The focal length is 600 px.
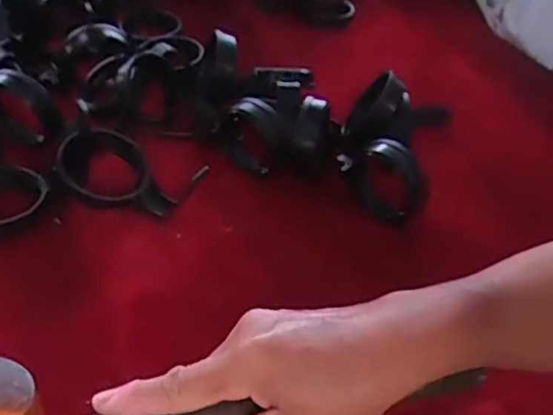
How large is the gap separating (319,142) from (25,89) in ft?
0.863

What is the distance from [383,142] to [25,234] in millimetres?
293

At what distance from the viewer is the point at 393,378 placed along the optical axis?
0.283 metres

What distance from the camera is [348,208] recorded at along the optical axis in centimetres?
55.6

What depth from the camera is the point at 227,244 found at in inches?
19.02

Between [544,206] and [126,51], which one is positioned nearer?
[544,206]

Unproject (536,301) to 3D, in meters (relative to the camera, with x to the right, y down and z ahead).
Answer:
(0.141, 0.051, 0.313)

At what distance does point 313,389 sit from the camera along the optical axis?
10.93 inches

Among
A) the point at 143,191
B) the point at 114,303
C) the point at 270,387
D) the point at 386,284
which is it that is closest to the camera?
the point at 270,387

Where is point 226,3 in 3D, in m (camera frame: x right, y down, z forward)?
(-0.078, -0.321, 0.956)

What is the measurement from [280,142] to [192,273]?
5.79 inches

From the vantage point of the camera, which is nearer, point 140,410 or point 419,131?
point 140,410

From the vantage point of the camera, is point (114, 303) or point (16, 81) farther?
point (16, 81)

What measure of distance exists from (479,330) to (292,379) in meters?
0.102

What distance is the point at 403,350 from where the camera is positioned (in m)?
0.284

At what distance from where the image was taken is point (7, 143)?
0.565 meters

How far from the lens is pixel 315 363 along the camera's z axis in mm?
279

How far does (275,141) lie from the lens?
0.532 metres

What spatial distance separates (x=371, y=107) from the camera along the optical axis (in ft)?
1.761

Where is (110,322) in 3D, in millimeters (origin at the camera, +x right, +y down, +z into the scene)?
(-114, 80, 416)

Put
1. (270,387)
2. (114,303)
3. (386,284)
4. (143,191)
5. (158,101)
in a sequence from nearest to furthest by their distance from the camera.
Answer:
(270,387) → (114,303) → (143,191) → (386,284) → (158,101)

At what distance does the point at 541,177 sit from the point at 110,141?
0.422m

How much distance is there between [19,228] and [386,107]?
326 millimetres
